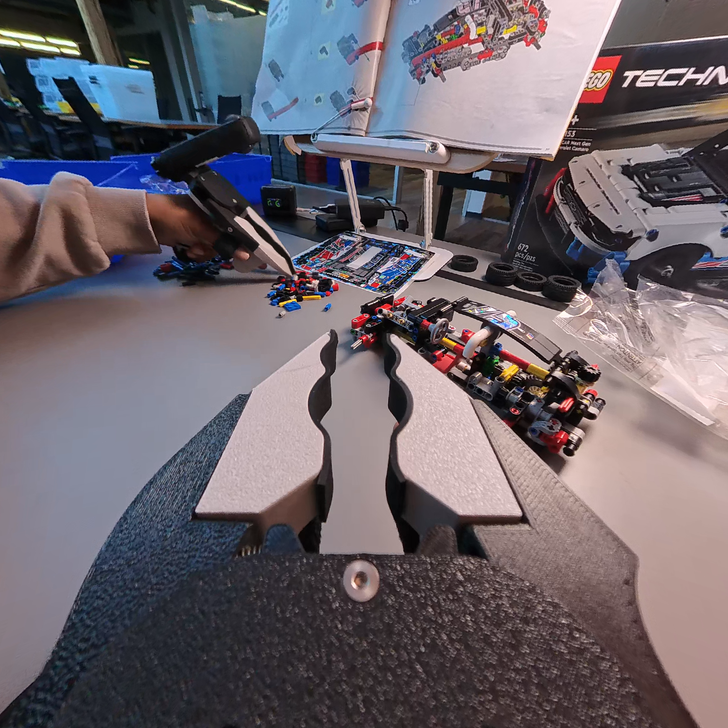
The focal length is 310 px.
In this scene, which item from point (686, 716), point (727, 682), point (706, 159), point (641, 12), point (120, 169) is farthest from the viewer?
point (120, 169)

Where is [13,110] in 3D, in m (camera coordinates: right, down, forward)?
(-4.379, -3.167, 3.860)

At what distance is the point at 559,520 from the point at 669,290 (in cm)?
42.2

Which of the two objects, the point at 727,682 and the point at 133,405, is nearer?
the point at 727,682

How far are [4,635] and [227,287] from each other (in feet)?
1.21

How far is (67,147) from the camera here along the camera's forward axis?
3.48m

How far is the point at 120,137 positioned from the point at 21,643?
14.331 feet

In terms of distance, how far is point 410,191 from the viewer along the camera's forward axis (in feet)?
14.49

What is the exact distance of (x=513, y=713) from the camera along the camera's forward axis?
3.8cm

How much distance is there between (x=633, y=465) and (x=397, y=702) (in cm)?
26.7

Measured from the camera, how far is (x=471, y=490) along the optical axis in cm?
6.8

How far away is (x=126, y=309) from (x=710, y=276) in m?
0.67

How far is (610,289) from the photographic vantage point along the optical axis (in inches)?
11.94

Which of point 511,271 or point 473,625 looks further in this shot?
point 511,271

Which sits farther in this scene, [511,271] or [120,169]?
[120,169]

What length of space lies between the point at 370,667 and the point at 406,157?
481mm

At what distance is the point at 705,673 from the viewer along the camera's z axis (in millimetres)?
138

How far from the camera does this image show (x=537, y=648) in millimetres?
43

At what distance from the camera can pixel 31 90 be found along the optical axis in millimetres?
3534

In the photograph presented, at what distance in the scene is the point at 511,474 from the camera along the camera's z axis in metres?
0.07

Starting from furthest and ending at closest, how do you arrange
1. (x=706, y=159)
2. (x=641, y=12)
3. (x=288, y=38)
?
(x=288, y=38)
(x=641, y=12)
(x=706, y=159)

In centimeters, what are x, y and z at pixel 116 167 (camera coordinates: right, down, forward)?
(-48.5, -38.5, 60.7)

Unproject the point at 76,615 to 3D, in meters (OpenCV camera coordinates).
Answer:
(-0.050, 0.044, 0.053)
